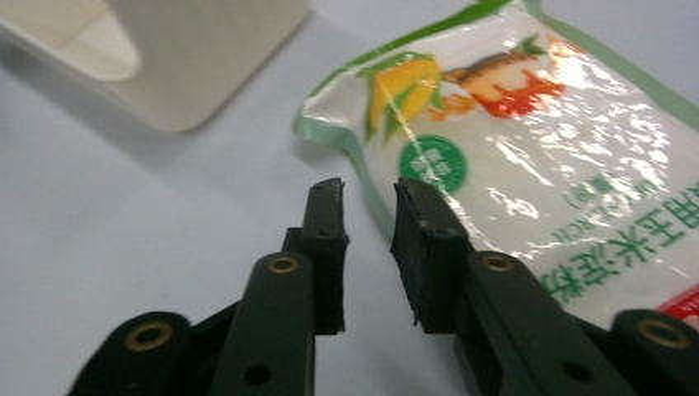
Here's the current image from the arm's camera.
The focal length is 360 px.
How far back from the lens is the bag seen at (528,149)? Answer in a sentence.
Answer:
The camera sees the bag seen at (528,149) at a depth of 131 mm.
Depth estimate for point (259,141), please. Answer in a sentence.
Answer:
In camera coordinates, point (259,141) has a depth of 193 mm.
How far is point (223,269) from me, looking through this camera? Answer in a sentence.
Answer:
Relative to the camera, point (223,269) sits at a depth of 158 mm.
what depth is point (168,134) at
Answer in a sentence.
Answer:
From where the picture was taken, point (168,134) is about 206 mm away.
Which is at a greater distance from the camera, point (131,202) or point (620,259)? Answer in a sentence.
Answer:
From the camera's viewpoint, the farther of point (131,202) and point (620,259) is point (131,202).
